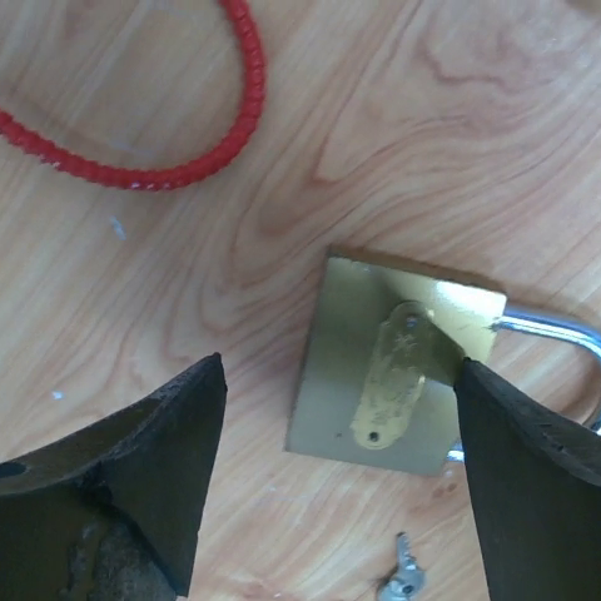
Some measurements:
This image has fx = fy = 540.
Compared with the jaws, the silver key located at <408, 575> is off to the right.
